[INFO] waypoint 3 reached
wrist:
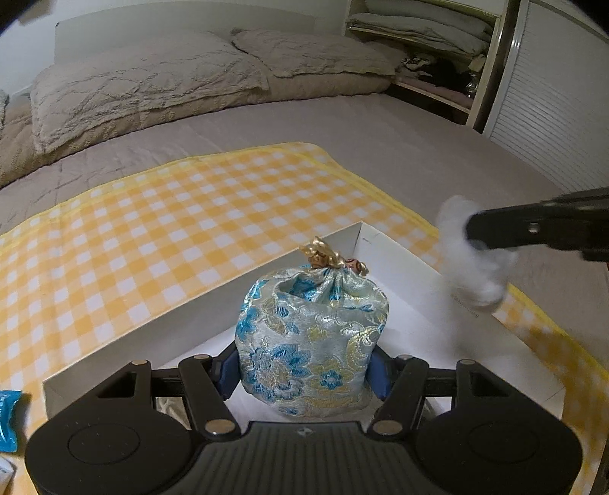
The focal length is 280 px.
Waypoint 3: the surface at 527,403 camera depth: 0.054m
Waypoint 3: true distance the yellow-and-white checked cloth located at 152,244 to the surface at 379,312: 0.267m
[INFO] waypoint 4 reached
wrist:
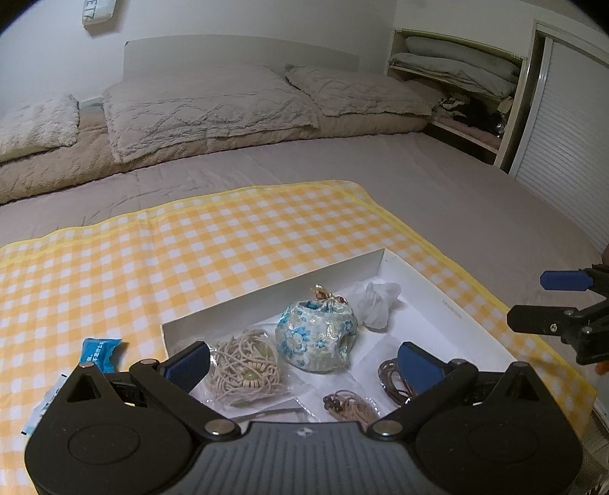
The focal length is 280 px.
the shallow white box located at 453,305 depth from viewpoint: 0.323m
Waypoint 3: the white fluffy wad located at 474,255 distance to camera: 0.124m
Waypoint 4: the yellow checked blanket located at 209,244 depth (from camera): 0.435m
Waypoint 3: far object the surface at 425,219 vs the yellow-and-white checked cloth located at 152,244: The surface at 425,219
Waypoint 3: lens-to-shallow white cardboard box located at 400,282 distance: 0.274m
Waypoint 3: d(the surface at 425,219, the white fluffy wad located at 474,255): 0.316m
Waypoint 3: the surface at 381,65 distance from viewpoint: 0.990m
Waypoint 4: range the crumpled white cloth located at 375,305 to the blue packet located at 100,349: 0.327m
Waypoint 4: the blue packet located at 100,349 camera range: 0.252m
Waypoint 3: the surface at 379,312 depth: 0.124m
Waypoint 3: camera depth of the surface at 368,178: 0.481m
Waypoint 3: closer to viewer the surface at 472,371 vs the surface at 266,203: The surface at 472,371
